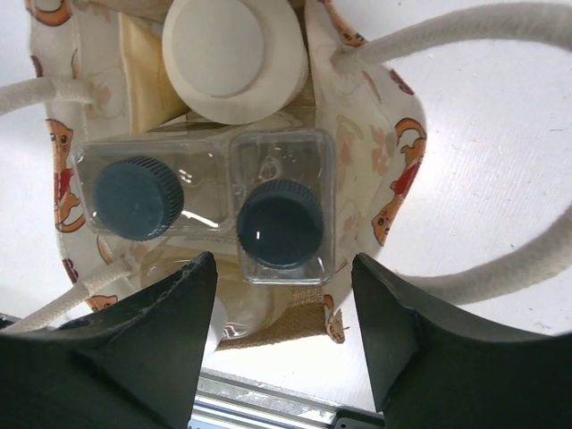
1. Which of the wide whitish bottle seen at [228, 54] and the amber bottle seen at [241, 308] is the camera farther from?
the amber bottle
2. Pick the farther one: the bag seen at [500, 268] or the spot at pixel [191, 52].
the spot at pixel [191, 52]
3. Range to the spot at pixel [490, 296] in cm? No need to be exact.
10cm
